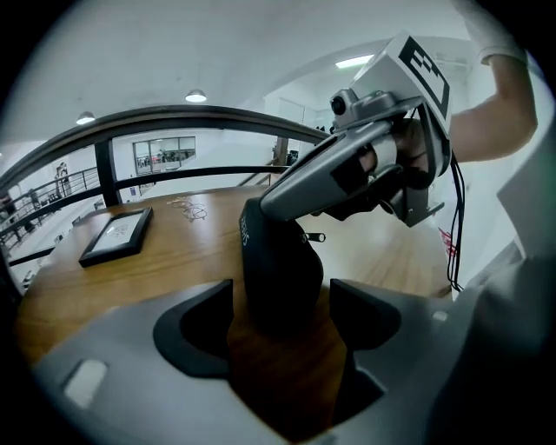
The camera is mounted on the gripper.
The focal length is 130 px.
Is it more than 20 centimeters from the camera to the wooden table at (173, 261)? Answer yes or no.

no

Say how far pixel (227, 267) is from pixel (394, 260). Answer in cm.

25.6 centimeters

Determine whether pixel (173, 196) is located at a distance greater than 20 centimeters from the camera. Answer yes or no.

yes

